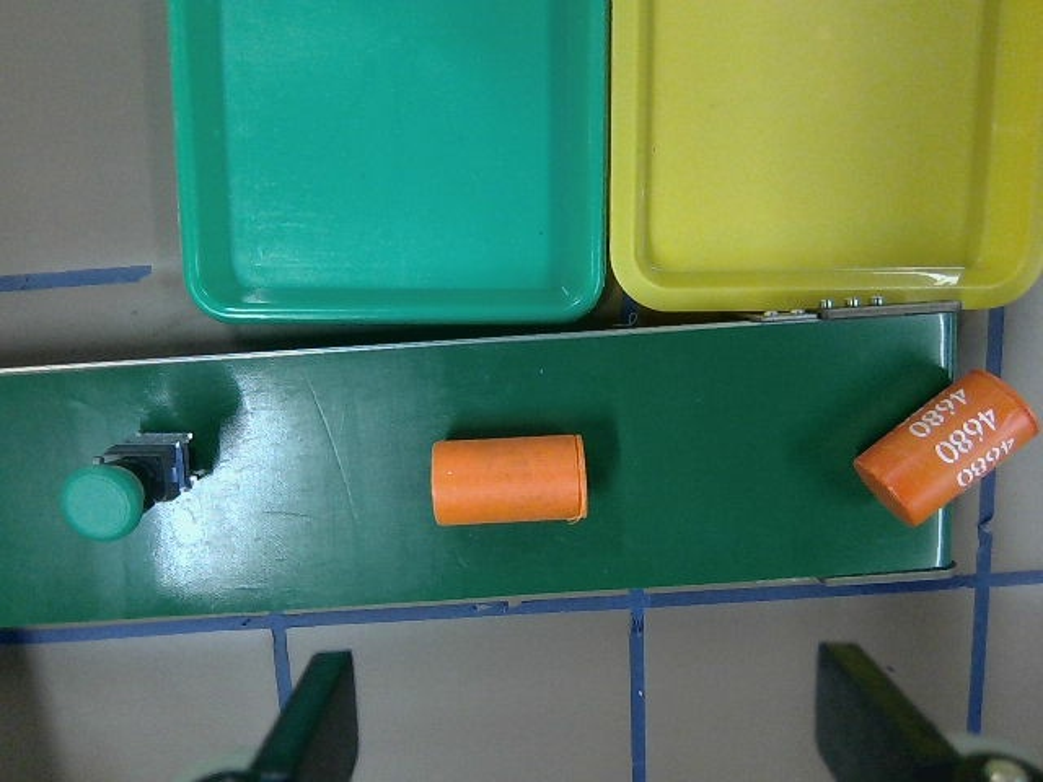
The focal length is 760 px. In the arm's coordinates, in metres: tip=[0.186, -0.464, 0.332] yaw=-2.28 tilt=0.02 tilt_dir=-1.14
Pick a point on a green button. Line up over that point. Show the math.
Green button: pixel (103, 496)
Going straight down, the gripper lands at: (545, 457)
Gap right in the picture ≈ -0.213 m
Gap up in the picture ≈ -0.006 m
Picture right, in the arm's axes = (cos(yaw), sin(yaw)) = (cos(-2.28), sin(-2.28)) = (-0.651, -0.759)
Picture up, in the arm's axes = (-sin(yaw), cos(yaw)) = (0.759, -0.651)
Move = gap right * picture right + gap up * picture up = -0.213 * (-0.651, -0.759) + (-0.006) * (0.759, -0.651) = (0.134, 0.166) m
Goal = tip + move = (0.186, -0.464) + (0.134, 0.166) = (0.320, -0.298) m
Distance to move = sqrt(0.134^2 + 0.166^2) = 0.213 m
Lined up already (within 0.02 m)? 0.213 >= 0.02, so no
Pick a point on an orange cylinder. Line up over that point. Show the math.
Orange cylinder: pixel (954, 440)
Going straight down, the gripper lands at: (545, 457)
Gap right in the picture ≈ 0.216 m
Gap up in the picture ≈ 0.003 m
Picture right, in the arm's axes = (cos(yaw), sin(yaw)) = (cos(-2.28), sin(-2.28)) = (-0.651, -0.759)
Picture up, in the arm's axes = (-sin(yaw), cos(yaw)) = (0.759, -0.651)
Move = gap right * picture right + gap up * picture up = 0.216 * (-0.651, -0.759) + 0.003 * (0.759, -0.651) = (-0.138, -0.166) m
Goal = tip + move = (0.186, -0.464) + (-0.138, -0.166) = (0.048, -0.630) m
Distance to move = sqrt((-0.138)^2 + (-0.166)^2) = 0.216 m
Lined up already (within 0.02 m)? 0.216 >= 0.02, so no
